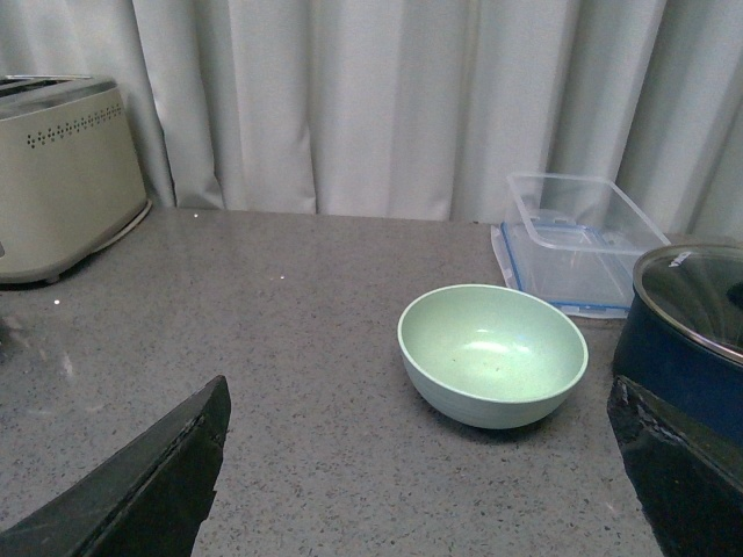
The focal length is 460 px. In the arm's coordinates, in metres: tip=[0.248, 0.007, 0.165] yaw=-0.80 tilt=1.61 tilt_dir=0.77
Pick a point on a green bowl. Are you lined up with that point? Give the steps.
Green bowl: pixel (493, 356)
Where the gripper would land if lowered straight down: below the picture
Gap right in the picture ≈ 0.092 m
Gap up in the picture ≈ 0.238 m
Picture right, in the arm's axes = (cos(yaw), sin(yaw)) = (cos(-0.80), sin(-0.80)) = (0.697, -0.717)
Picture up, in the arm's axes = (-sin(yaw), cos(yaw)) = (0.717, 0.697)
Move = gap right × picture right + gap up × picture up = 0.092 × (0.697, -0.717) + 0.238 × (0.717, 0.697) = (0.235, 0.100) m
Target = tip + move = (0.248, 0.007) + (0.235, 0.100) = (0.483, 0.107) m
Length of the move = √(0.235² + 0.100²) = 0.255 m
Lined up (within 0.02 m)? 0.255 ≥ 0.02, so no
